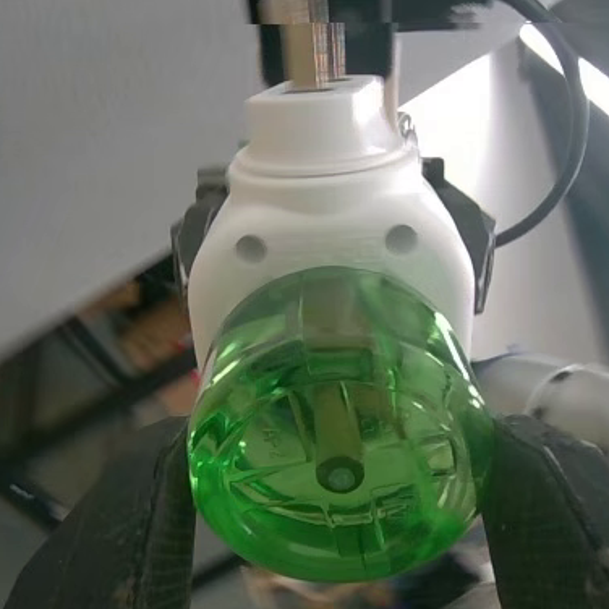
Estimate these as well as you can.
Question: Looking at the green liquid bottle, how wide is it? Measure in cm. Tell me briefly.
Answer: Width-wise, the green liquid bottle comes in at 3.9 centimetres.

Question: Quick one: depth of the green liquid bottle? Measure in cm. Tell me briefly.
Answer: The green liquid bottle appears at a camera distance of 8.9 centimetres.

